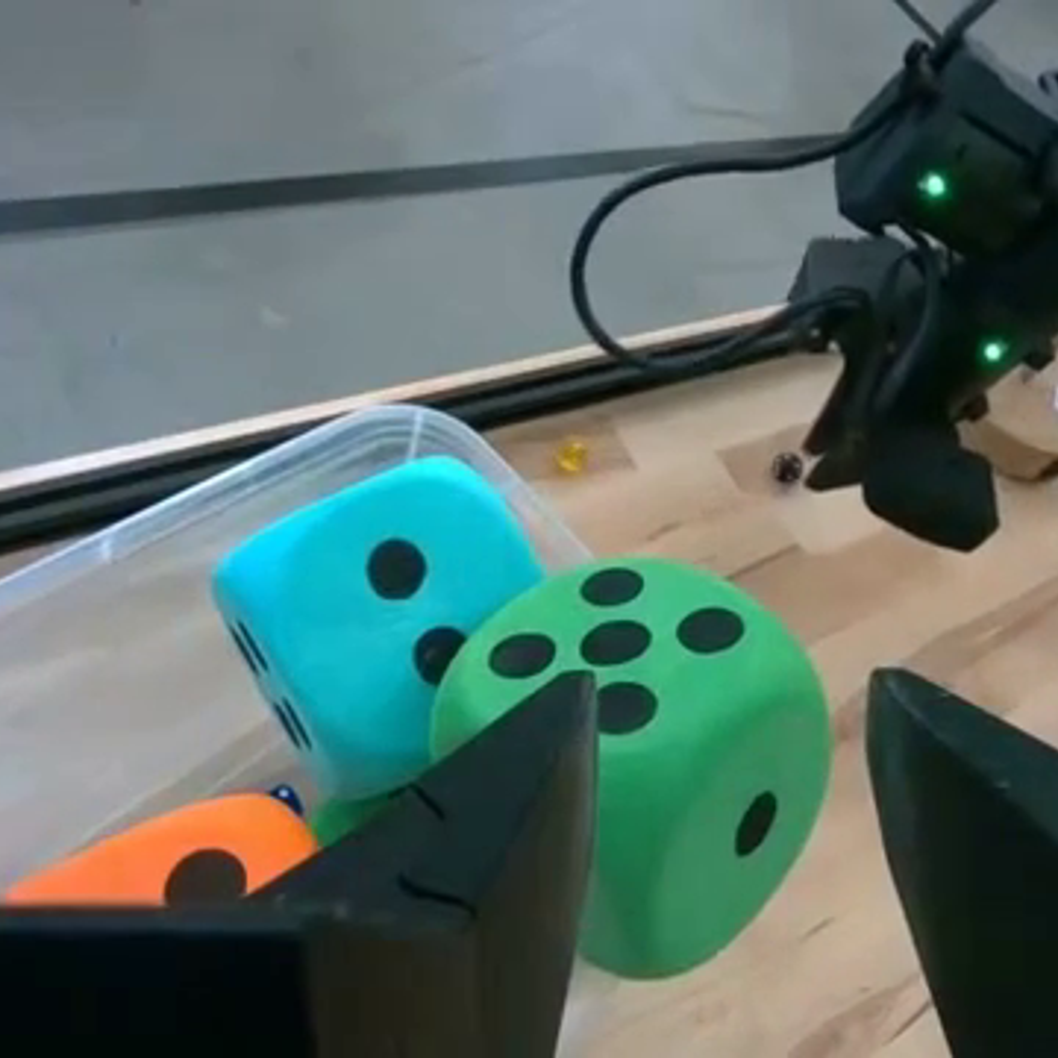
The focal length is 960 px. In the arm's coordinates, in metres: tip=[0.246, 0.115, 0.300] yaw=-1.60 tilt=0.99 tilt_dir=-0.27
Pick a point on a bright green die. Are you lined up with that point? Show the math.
Bright green die: at (645, 747)
Spot straight below the gripper: (395, 1037)
Gap right in the image ~ 0.021 m
Gap up in the image ~ 0.033 m
Image right, in the arm's axes = (cos(yaw), sin(yaw)) = (cos(-1.60), sin(-1.60)) = (-0.029, -1.000)
Image up, in the arm's axes = (-sin(yaw), cos(yaw)) = (1.000, -0.029)
Move = gap right * image right + gap up * image up = 0.021 * (-0.029, -1.000) + 0.033 * (1.000, -0.029) = (0.032, -0.022) m
New position = tip + move = (0.246, 0.115) + (0.032, -0.022) = (0.278, 0.093) m
Distance to move = sqrt(0.032**2 + (-0.022)**2) = 0.039 m
Lined up (within 0.02 m)? 0.039 >= 0.02, so no
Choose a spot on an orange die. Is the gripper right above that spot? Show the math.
Orange die: at (189, 862)
Spot straight below the gripper: (395, 1037)
Gap right in the image ~ -0.069 m
Gap up in the image ~ 0.015 m
Image right, in the arm's axes = (cos(yaw), sin(yaw)) = (cos(-1.60), sin(-1.60)) = (-0.029, -1.000)
Image up, in the arm's axes = (-sin(yaw), cos(yaw)) = (1.000, -0.029)
Move = gap right * image right + gap up * image up = -0.069 * (-0.029, -1.000) + 0.015 * (1.000, -0.029) = (0.017, 0.069) m
New position = tip + move = (0.246, 0.115) + (0.017, 0.069) = (0.263, 0.184) m
Distance to move = sqrt(0.017**2 + 0.069**2) = 0.071 m
Lined up (within 0.02 m)? 0.071 >= 0.02, so no
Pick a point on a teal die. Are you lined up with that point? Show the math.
Teal die: at (368, 615)
Spot straight below the gripper: (395, 1037)
Gap right in the image ~ -0.040 m
Gap up in the image ~ 0.083 m
Image right, in the arm's axes = (cos(yaw), sin(yaw)) = (cos(-1.60), sin(-1.60)) = (-0.029, -1.000)
Image up, in the arm's axes = (-sin(yaw), cos(yaw)) = (1.000, -0.029)
Move = gap right * image right + gap up * image up = -0.040 * (-0.029, -1.000) + 0.083 * (1.000, -0.029) = (0.084, 0.038) m
New position = tip + move = (0.246, 0.115) + (0.084, 0.038) = (0.330, 0.153) m
Distance to move = sqrt(0.084**2 + 0.038**2) = 0.092 m
Lined up (within 0.02 m)? 0.092 >= 0.02, so no
